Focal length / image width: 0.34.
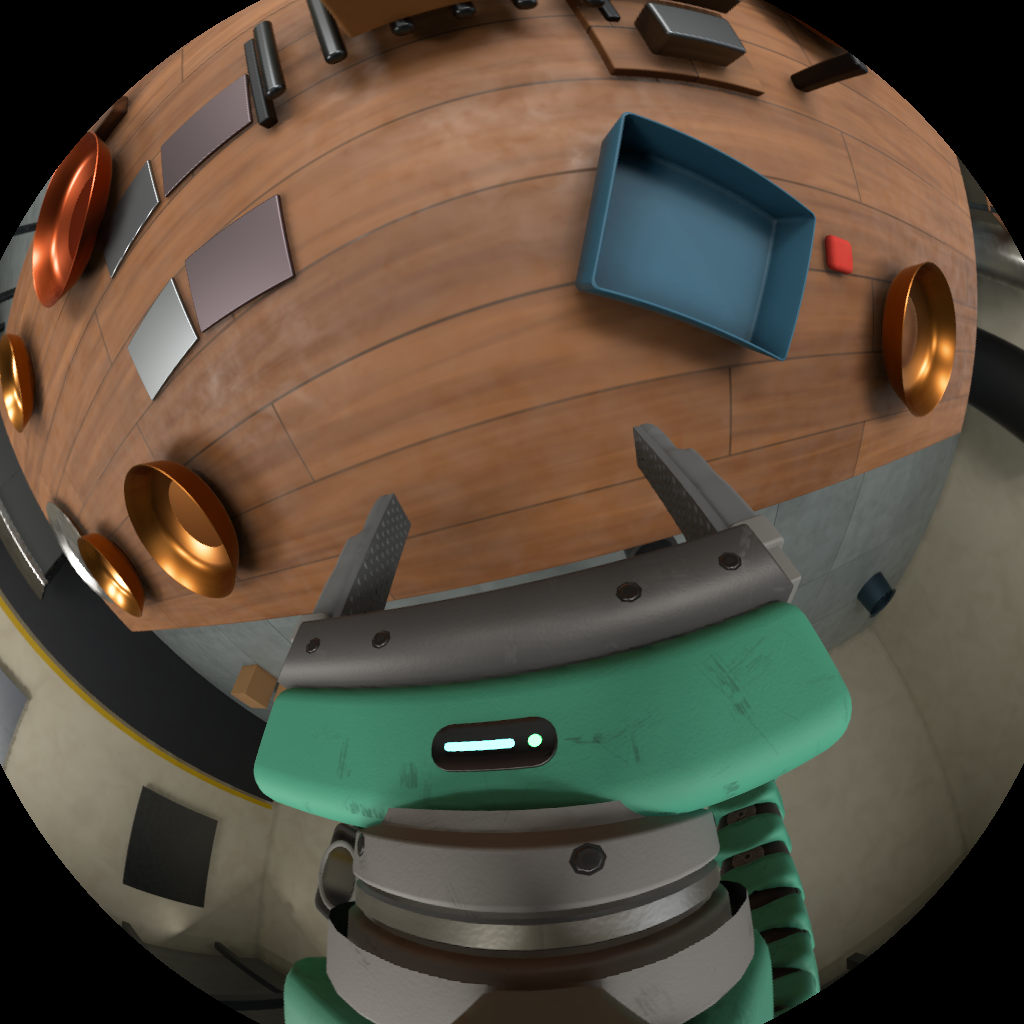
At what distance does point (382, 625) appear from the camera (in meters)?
0.068

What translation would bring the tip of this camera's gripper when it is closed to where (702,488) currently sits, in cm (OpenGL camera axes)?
(5.6, -0.8, 6.0)

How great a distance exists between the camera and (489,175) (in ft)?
0.692

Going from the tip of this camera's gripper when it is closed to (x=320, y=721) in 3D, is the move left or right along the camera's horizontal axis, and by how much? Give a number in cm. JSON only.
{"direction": "left", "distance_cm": 3.7}

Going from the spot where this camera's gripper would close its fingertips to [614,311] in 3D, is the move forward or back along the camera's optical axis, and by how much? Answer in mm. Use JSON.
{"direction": "forward", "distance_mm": 142}

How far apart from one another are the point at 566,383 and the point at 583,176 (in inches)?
8.88

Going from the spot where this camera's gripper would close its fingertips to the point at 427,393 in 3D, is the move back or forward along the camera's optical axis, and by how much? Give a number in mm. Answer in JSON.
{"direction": "forward", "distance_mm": 190}

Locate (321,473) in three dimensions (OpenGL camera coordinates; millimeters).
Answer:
(-243, 49, -391)

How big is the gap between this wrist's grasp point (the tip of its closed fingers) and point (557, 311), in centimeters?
23.5

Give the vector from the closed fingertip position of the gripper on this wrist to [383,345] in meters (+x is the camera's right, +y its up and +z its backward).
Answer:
(-0.133, 0.156, -0.156)

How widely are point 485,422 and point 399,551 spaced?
0.247 m

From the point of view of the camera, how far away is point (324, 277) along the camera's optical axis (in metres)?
0.258

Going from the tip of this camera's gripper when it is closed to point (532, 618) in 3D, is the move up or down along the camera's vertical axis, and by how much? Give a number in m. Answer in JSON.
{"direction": "down", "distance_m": 0.034}

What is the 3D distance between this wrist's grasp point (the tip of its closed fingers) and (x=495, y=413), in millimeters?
226

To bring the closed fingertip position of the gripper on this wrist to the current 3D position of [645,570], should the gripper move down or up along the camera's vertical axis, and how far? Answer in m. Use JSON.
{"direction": "down", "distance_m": 0.026}

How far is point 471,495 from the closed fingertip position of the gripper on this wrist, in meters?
0.270

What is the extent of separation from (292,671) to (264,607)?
2.247 ft

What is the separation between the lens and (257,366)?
30.3 cm

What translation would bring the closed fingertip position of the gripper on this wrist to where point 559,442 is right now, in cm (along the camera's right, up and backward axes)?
(5.2, 6.3, -22.7)

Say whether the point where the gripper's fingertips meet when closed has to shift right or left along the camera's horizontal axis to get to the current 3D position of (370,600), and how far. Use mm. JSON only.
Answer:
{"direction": "left", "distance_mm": 52}
